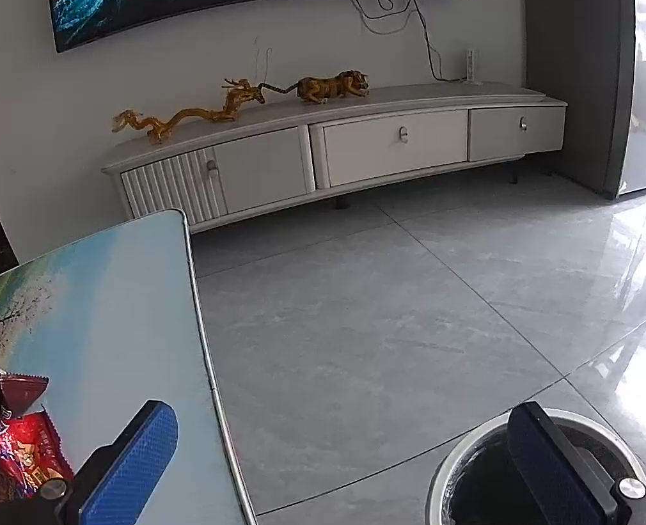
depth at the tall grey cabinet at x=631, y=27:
94cm
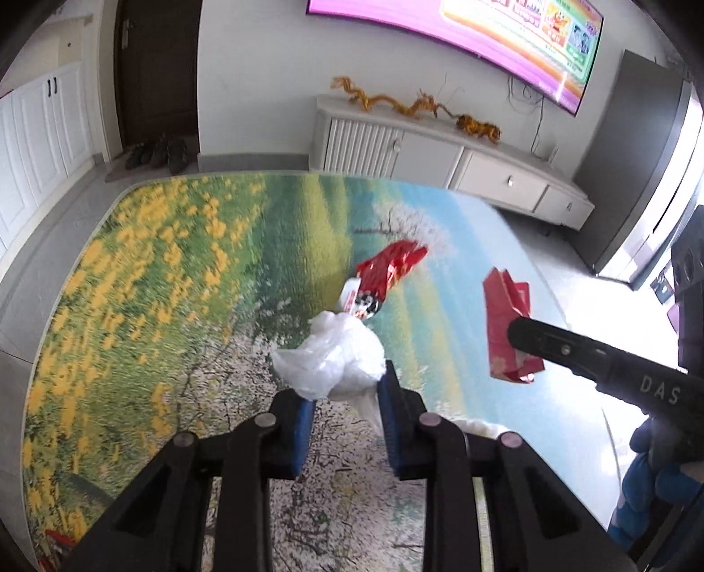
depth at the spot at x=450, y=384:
19cm
